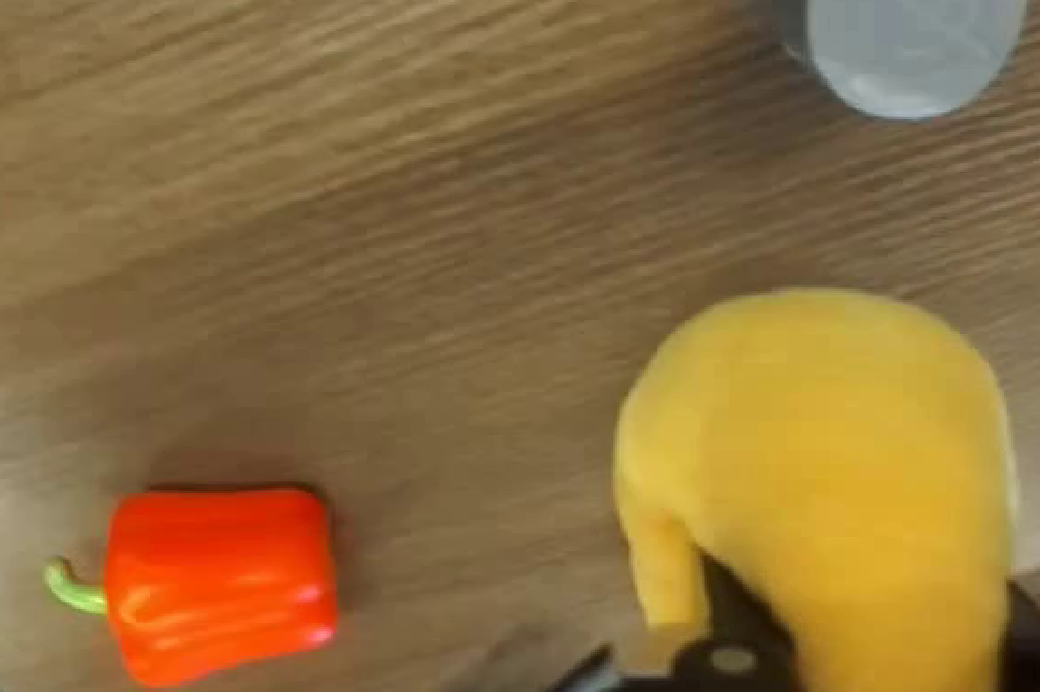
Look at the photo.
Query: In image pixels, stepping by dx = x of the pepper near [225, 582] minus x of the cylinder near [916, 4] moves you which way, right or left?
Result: Left
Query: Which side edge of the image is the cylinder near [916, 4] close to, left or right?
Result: Right
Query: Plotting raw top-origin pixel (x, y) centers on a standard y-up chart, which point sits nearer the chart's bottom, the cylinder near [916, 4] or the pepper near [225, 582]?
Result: The cylinder
